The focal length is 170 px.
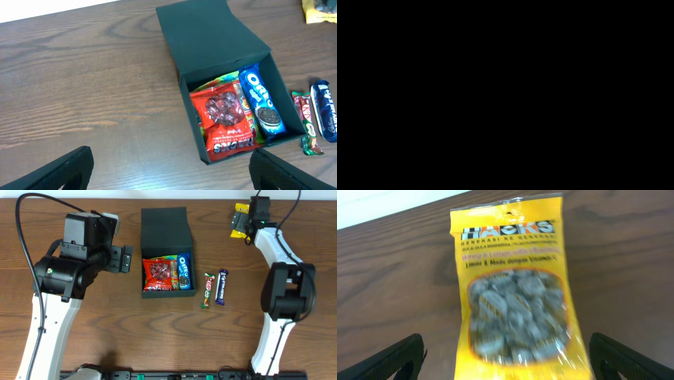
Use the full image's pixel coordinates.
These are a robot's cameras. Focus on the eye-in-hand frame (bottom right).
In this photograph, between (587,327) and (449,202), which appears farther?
(449,202)

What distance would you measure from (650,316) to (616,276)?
0.047 m

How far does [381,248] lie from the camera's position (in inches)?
7.52

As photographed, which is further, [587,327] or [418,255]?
[418,255]

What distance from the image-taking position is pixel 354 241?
0.195 meters

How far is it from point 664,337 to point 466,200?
24.8 centimetres

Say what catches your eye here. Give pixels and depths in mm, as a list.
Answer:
- yellow bag [513,290]: 143 mm

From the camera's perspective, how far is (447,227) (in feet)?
0.638

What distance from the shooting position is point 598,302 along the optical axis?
6.53 inches

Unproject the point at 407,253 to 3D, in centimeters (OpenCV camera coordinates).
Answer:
(-10.6, -3.4, 18.8)

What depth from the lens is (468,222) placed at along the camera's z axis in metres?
0.172

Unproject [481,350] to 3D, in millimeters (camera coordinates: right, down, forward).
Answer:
(-18, 52, 134)

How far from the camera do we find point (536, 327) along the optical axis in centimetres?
13.7

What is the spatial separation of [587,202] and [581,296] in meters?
0.111

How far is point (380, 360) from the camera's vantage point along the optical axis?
0.216 ft

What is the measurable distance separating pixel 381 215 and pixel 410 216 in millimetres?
37

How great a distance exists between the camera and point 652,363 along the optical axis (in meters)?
0.060

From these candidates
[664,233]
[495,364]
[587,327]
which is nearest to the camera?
[495,364]
